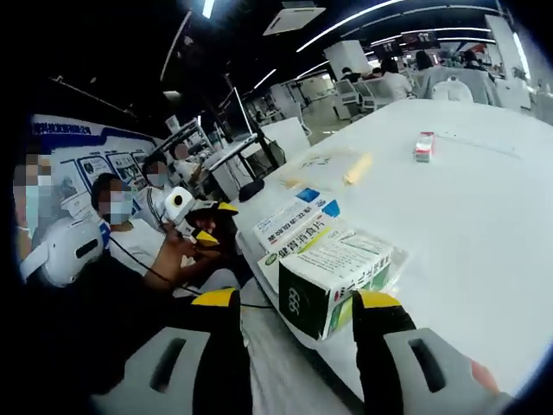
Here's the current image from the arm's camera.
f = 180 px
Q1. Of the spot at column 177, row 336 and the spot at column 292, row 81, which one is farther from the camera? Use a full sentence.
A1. Comparing the spot at column 292, row 81 with the spot at column 177, row 336, the object at greater depth is the spot at column 292, row 81.

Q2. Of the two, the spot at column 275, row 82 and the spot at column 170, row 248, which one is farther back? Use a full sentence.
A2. Of the spot at column 275, row 82 and the spot at column 170, row 248, the one farther from the camera is the spot at column 275, row 82.

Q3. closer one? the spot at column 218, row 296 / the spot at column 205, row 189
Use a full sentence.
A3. Between the spot at column 218, row 296 and the spot at column 205, row 189, the one that comes first in depth is the spot at column 218, row 296.

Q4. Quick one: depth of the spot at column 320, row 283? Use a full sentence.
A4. The camera is separated from the spot at column 320, row 283 by 0.106 metres.

